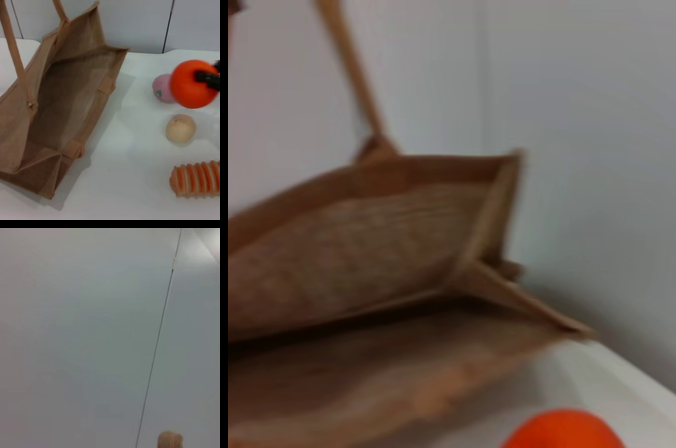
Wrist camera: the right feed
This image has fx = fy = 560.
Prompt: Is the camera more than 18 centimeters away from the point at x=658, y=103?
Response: yes

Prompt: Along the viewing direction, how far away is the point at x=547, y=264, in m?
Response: 0.596 meters

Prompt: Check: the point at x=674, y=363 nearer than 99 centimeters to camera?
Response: yes

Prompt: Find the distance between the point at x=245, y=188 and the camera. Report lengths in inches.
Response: 34.4 inches

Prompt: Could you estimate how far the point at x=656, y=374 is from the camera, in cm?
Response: 50.5 centimeters

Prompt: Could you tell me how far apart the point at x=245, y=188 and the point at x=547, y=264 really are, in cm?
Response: 51.2 centimeters

